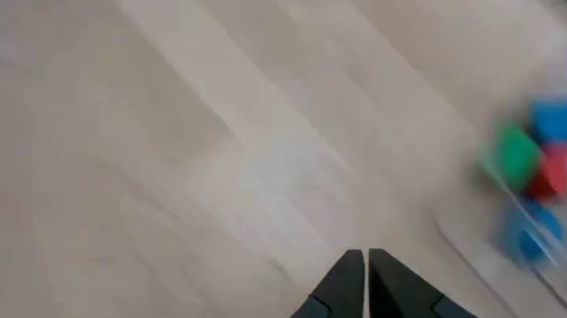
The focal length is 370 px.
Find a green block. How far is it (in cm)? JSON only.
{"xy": [518, 154], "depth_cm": 25.6}
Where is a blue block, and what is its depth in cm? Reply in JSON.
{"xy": [561, 124], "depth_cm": 26.4}
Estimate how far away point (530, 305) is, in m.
0.25
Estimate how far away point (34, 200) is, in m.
0.23
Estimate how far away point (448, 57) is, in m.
0.29
